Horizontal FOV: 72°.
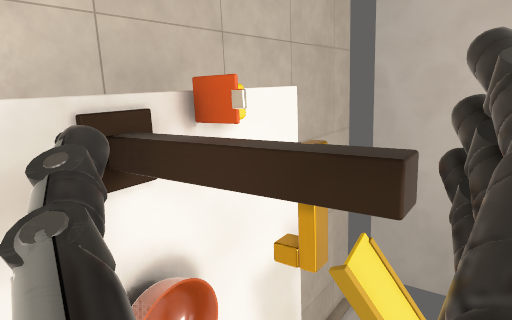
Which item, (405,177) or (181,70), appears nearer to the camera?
(405,177)

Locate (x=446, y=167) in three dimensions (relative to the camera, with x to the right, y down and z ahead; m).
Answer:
(0.073, 0.003, 0.136)

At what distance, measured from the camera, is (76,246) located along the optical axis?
0.09m

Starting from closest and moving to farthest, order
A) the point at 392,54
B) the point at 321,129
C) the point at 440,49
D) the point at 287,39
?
the point at 287,39, the point at 321,129, the point at 440,49, the point at 392,54

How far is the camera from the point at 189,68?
144.1cm

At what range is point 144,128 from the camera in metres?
0.33

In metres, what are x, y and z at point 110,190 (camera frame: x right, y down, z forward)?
(-0.127, 0.027, 0.310)

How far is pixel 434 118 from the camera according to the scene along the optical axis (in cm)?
304.3

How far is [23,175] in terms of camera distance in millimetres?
261

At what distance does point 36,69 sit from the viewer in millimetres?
986

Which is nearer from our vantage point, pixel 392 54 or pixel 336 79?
pixel 336 79

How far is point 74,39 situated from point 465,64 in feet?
9.41

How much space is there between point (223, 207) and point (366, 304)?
218 millimetres

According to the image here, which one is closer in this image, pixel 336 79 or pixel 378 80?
pixel 336 79

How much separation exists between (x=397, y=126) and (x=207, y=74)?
7.456ft

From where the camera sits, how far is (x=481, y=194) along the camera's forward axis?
0.09 meters

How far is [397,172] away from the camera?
0.16 meters

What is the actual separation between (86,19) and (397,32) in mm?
2743

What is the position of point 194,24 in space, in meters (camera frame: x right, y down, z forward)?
(-0.250, -0.551, 1.443)

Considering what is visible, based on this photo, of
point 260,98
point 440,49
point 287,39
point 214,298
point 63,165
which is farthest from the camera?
point 440,49

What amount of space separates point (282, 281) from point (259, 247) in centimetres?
10.4

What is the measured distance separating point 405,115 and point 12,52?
2992mm

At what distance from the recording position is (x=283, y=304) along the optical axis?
0.59 meters
